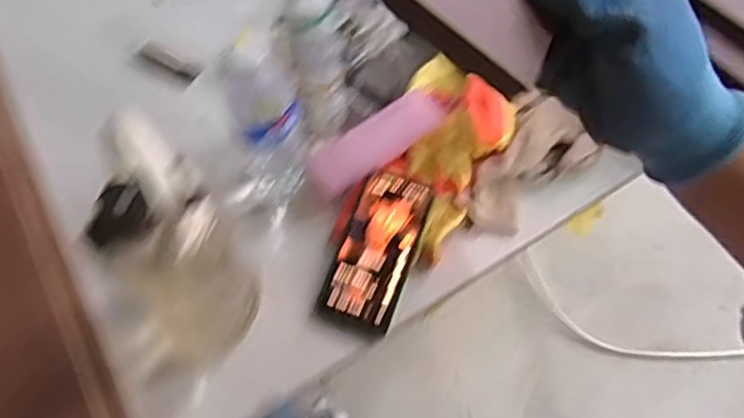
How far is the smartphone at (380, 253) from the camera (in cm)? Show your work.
Edges: (404, 173), (346, 326)
Actual span across the view ≈ 16.6 cm
Span in the image = √((404 − 346)² + (326 − 173)²) = 164 px
Focal length ≈ 670 px
Distance from the camera = focal length × actual span / span in the image = 670 × 16.6 / 164 = 67.8 cm
